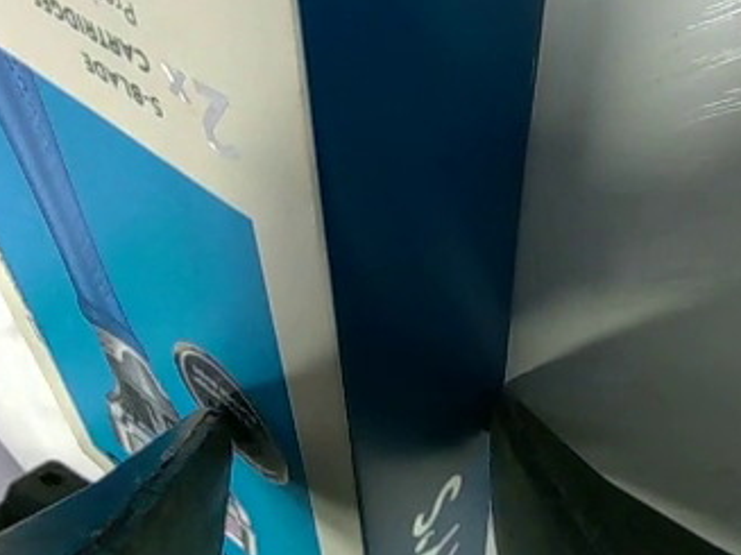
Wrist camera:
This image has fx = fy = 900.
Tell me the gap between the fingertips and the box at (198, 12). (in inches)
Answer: about 3.4 inches
